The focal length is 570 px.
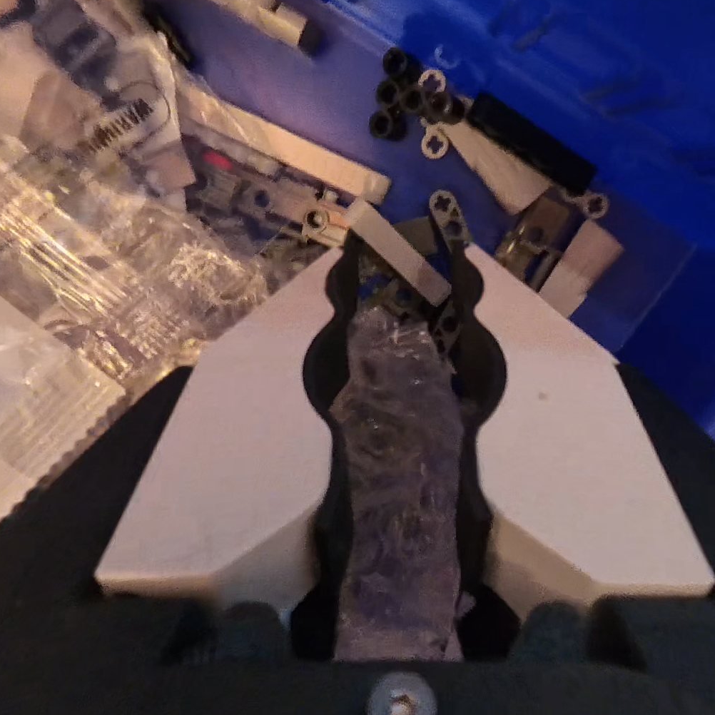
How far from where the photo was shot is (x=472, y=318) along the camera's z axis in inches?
4.05

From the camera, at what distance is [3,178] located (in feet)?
0.409

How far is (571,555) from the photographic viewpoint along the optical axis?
0.214 feet

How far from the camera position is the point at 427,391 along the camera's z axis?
0.145m

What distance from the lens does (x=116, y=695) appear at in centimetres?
5.5

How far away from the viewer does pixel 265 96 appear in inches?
6.22

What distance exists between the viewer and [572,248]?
0.160 metres

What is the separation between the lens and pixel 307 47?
0.143 m
